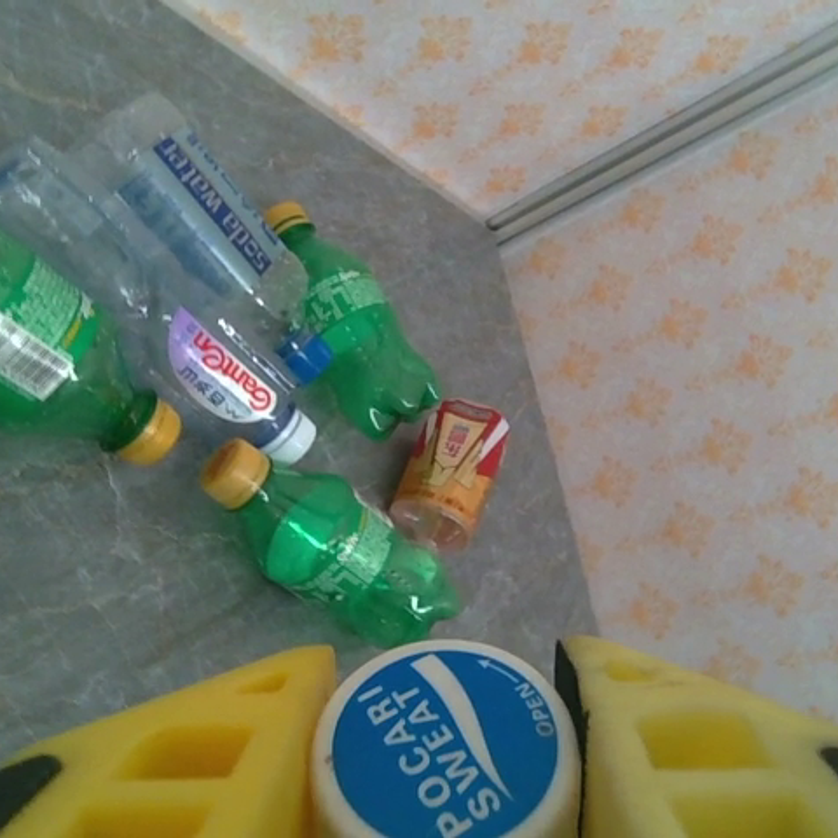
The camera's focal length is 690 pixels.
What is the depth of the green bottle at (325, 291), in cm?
44.2
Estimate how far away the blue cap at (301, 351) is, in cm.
39.2
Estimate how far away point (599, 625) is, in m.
0.744
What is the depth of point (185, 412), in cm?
32.1
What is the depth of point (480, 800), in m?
0.065
